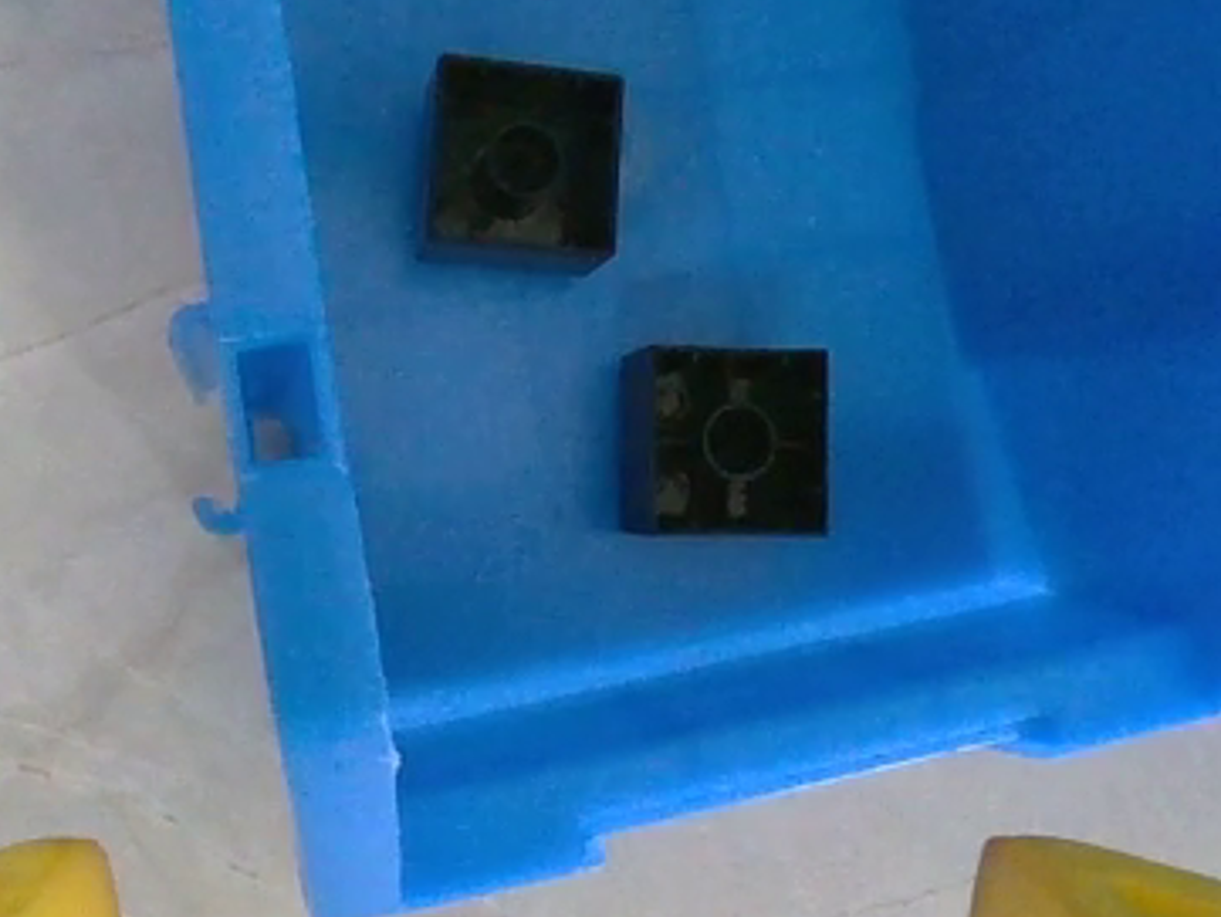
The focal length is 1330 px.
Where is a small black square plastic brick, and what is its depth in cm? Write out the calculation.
Position in the image: (722, 424)
Endpoints: (624, 439), (826, 439)
Apparent span = 826 - 624 = 202 px
Actual span ≈ 3.5 cm
Depth = focal length · actual span / apparent span = 1330 · 3.5 / 202 = 23.0 cm
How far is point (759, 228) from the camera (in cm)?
25.2
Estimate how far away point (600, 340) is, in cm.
24.3
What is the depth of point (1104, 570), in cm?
22.7
